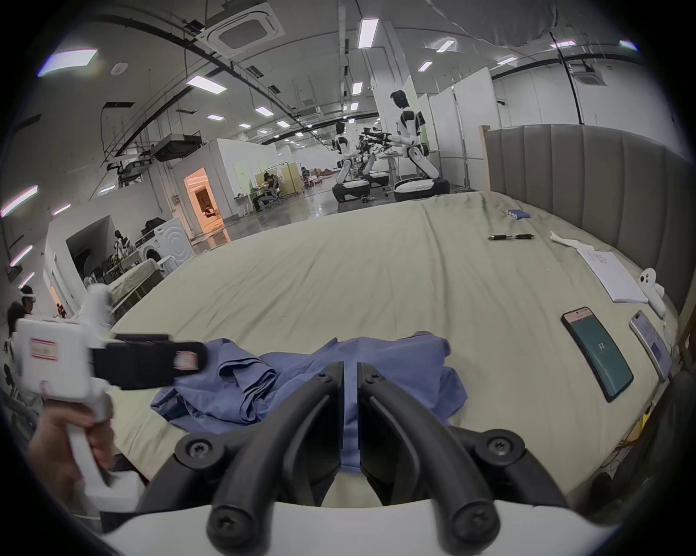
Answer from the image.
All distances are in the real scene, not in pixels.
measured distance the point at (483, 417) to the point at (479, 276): 27 cm
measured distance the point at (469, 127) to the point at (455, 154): 73 cm
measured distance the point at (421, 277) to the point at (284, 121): 880 cm
